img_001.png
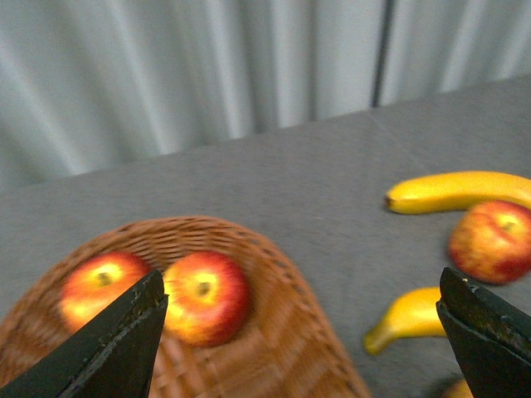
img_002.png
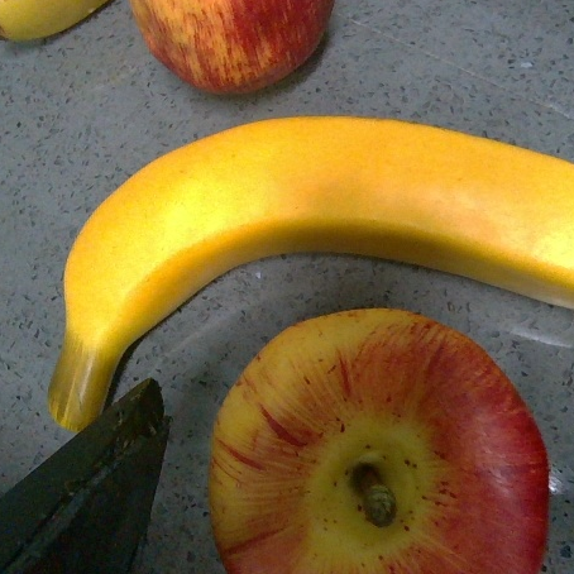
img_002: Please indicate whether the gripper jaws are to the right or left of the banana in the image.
right
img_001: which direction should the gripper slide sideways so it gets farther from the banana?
left
